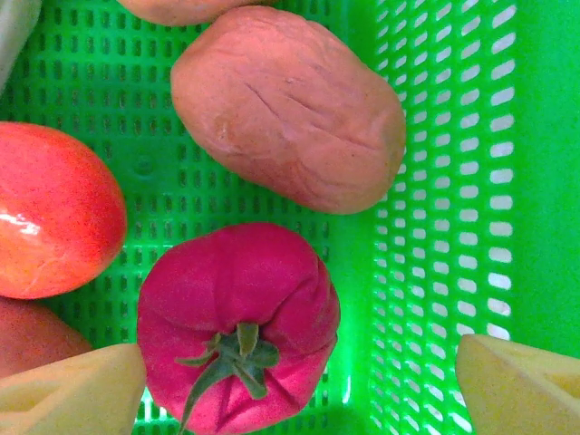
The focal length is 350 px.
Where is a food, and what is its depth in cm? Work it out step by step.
Location: (63, 217)
Opposite edges: (63, 133), (63, 292)
Span in pixels = 292 − 133 = 159 px
Real span ≈ 5.4 cm
Depth = focal length × real span / span in pixels = 350 × 5.4 / 159 = 11.9 cm
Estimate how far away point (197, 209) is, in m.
0.16
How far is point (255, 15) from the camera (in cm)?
12.0
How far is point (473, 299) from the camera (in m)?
0.11
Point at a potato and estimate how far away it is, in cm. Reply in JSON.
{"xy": [275, 97], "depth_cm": 11.3}
